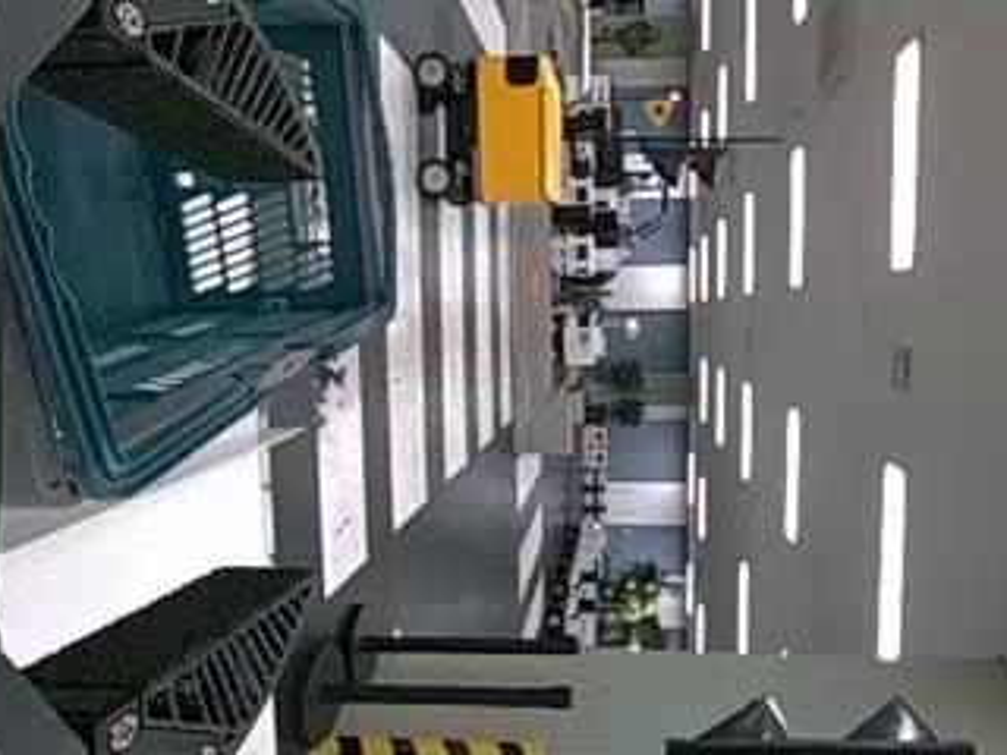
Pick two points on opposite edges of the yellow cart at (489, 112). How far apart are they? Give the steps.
Physical size ≈ 70.7 cm
Edges: (489, 58), (489, 202)
Apparent size = 202 - 58 = 144 px
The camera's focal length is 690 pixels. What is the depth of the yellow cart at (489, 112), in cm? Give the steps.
Depth = focal length * physical size / apparent size = 690 * 70.7 / 144 = 338.8 cm
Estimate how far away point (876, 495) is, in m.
4.348
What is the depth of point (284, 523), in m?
2.147
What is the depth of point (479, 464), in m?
5.052
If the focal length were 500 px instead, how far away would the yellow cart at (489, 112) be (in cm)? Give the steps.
Depth = focal length * physical size / apparent size = 500 * 70.7 / 144 = 245.5 cm
